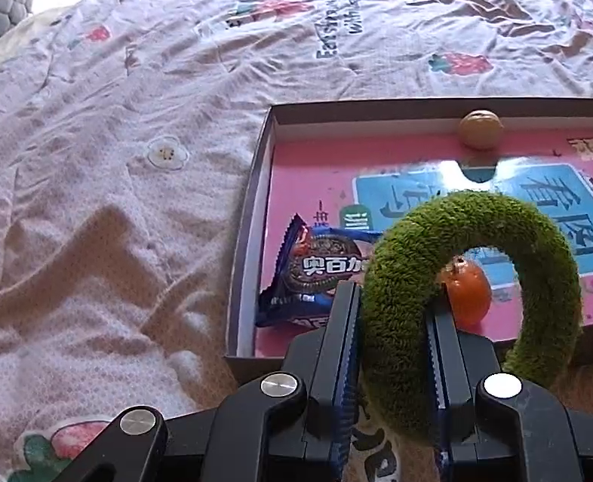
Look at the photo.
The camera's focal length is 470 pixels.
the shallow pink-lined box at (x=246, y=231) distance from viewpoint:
259mm
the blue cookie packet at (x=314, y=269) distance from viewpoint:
228mm
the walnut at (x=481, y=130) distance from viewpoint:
322mm
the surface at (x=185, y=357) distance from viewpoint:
229mm
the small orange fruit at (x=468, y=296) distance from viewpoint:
204mm
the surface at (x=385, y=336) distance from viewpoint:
111mm
